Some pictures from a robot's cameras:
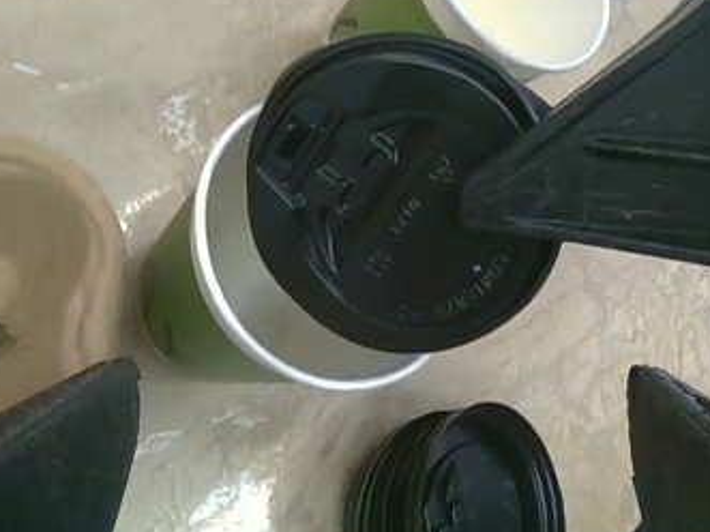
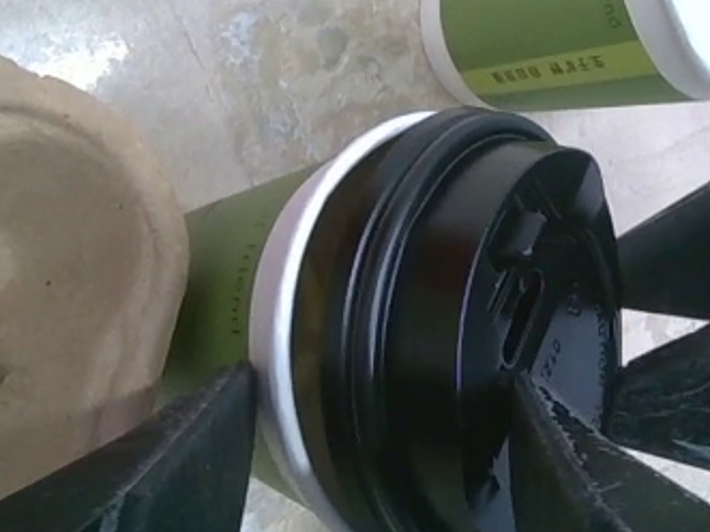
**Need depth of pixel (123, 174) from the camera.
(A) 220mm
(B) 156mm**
(B) 156mm

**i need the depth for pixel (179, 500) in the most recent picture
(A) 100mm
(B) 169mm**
(A) 100mm

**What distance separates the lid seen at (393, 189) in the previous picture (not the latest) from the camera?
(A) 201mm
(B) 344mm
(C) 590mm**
(A) 201mm

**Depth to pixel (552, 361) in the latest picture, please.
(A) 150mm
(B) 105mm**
(A) 150mm

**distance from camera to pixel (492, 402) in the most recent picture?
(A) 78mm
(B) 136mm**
(B) 136mm

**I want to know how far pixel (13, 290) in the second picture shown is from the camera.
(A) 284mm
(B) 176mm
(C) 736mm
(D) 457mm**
(B) 176mm

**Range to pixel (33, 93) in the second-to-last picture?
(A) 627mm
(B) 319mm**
(B) 319mm

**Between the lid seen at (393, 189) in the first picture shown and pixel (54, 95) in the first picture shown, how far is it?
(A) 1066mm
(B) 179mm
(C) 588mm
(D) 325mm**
(B) 179mm

